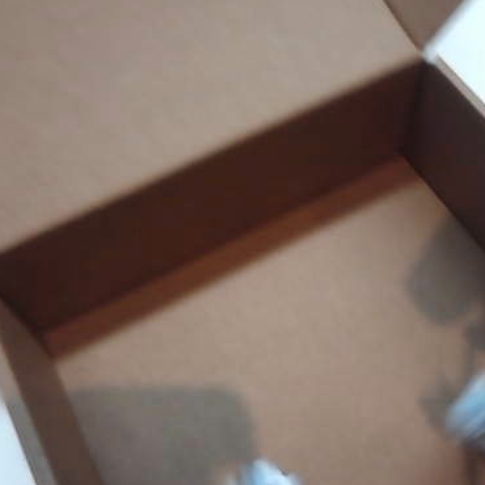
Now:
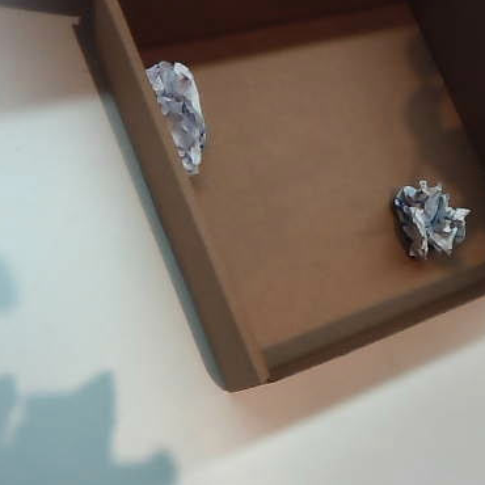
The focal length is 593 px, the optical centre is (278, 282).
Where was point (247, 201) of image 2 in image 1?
[226, 479]
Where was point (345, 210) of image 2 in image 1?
[368, 457]
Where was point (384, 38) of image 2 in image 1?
[383, 208]
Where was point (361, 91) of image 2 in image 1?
[362, 284]
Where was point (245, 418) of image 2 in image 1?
out of view
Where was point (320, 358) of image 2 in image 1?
out of view
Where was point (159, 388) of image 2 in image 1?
out of view
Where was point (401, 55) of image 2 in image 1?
[410, 222]
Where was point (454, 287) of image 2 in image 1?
out of view
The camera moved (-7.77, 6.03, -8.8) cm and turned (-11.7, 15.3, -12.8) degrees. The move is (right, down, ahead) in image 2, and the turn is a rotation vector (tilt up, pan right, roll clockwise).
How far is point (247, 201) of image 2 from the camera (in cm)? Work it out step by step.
In image 1: (226, 479)
Lens distortion: small
With the camera's turn undone = (226, 479) rotated by (11.7, -15.3, 12.8) degrees = (34, 326)
Parallax in x = 34 - 247 = -213 px
Pixels from centre = 34 - 278 = -244 px
Depth = (focal length * move right - pixels from centre * move ahead) / parallax = (593 * (-7.77) - (-244) * (-8.8)) / (-213) = (-4607.61 - 2147.2) / (-213) = -6754.81 / (-213) = 31.7 cm
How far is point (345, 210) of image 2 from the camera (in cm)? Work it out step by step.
In image 1: (368, 457)
Lens distortion: small
With the camera's turn undone = (368, 457) rotated by (11.7, -15.3, 12.8) degrees = (183, 329)
Parallax in x = 183 - 345 = -162 px
Pixels from centre = 183 - 278 = -95 px
Depth = (focal length * move right - pixels from centre * move ahead) / parallax = (593 * (-7.77) - (-95) * (-8.8)) / (-162) = (-4607.61 - 836) / (-162) = -5443.61 / (-162) = 33.6 cm
